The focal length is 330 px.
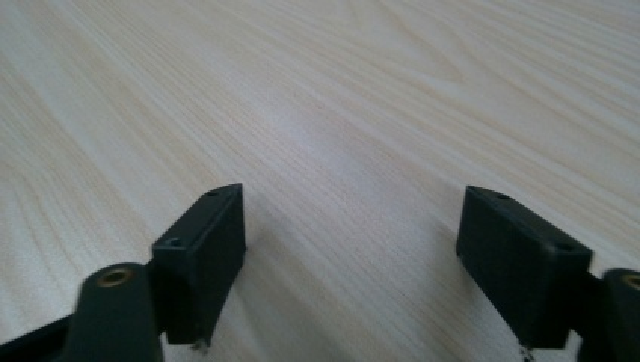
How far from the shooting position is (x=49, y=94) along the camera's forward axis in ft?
0.456

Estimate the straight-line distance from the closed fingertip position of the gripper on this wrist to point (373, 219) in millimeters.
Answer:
12

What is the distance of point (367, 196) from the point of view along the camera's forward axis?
118 millimetres

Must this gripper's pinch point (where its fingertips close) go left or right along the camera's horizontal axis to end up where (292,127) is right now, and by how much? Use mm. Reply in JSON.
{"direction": "left", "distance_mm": 20}

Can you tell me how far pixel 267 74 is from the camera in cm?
14.5

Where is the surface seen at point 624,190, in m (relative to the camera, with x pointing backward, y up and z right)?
(-0.118, -0.004, 0.110)

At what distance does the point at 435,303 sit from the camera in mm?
101

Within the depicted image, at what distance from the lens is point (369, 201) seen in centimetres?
11.7

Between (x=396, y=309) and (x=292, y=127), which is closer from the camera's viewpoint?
(x=396, y=309)

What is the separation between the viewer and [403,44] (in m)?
0.155

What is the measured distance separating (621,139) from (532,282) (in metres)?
0.106

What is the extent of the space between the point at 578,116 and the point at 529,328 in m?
0.109

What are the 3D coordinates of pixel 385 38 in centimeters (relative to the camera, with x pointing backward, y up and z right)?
(-15.7, 6.8, 3.2)

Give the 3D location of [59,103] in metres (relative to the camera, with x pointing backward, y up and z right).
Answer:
(-0.137, 0.033, -0.109)

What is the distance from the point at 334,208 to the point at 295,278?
27 mm

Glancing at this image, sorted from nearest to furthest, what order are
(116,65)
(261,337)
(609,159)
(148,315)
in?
1. (148,315)
2. (261,337)
3. (609,159)
4. (116,65)

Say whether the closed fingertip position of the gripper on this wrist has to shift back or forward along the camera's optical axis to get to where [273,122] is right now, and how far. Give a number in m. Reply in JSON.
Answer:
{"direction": "forward", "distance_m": 0.020}

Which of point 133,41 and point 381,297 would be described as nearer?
point 381,297

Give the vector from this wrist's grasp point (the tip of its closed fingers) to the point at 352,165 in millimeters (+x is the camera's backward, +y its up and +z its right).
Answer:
(-11, 12, 4)

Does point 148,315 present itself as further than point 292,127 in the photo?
No

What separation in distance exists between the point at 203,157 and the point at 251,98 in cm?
3.3

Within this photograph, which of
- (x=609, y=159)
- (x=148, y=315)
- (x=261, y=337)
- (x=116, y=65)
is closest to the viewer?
(x=148, y=315)

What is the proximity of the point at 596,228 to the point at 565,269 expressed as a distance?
0.071 m

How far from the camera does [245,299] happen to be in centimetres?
10.2

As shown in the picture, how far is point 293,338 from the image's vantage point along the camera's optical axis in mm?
96

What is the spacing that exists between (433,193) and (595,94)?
0.297ft

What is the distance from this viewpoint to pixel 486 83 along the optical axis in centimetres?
14.3
